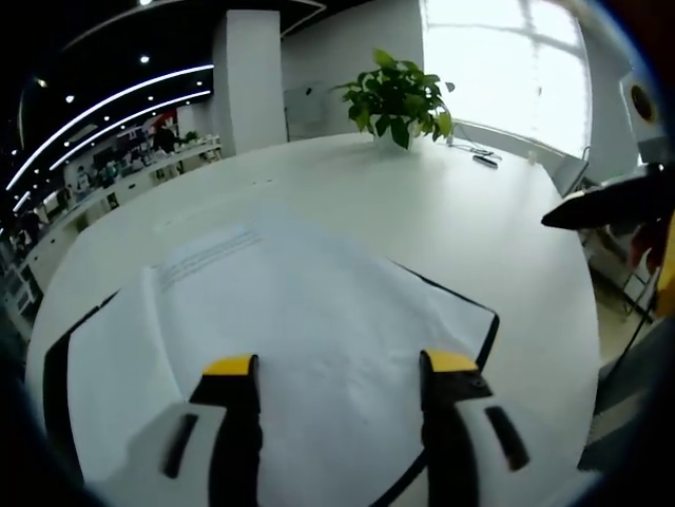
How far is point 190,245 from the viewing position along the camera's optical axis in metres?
0.229

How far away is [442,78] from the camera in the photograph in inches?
60.90

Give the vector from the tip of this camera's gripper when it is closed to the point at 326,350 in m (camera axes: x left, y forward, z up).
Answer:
(0.011, 0.009, 0.000)

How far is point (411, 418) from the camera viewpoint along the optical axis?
0.277ft

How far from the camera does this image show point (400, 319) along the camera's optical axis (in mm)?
137

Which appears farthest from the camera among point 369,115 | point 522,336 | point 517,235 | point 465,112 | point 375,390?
point 465,112

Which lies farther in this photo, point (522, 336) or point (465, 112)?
point (465, 112)

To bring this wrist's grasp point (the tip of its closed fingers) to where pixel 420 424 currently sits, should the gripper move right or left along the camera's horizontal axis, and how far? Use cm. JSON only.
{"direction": "right", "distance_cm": 3.7}

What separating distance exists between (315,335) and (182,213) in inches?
14.97

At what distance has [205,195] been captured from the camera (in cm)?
41.6

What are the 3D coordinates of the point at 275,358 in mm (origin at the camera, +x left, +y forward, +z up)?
(39, 120, -64)

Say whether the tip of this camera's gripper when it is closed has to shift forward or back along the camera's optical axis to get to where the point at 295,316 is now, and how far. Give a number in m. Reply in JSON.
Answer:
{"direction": "forward", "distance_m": 0.032}

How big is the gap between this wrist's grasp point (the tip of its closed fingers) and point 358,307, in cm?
4.1

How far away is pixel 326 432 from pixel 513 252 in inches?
10.48

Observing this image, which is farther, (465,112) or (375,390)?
(465,112)

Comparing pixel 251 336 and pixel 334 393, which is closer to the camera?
pixel 334 393

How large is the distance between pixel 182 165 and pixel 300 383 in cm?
485.4

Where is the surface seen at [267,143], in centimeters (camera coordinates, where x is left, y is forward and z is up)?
(92.9, 250.0, 141.0)

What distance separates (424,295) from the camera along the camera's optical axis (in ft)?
0.496

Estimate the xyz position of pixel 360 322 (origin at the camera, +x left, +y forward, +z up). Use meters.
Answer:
(-0.013, 0.140, -0.045)

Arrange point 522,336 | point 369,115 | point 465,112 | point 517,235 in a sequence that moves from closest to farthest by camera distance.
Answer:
1. point 522,336
2. point 517,235
3. point 369,115
4. point 465,112

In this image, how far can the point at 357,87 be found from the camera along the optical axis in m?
0.618

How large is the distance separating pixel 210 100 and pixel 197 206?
6819 millimetres

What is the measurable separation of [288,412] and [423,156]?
0.730m

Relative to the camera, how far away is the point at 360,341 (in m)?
0.128

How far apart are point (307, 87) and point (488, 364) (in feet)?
11.685

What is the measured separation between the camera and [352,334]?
0.435ft
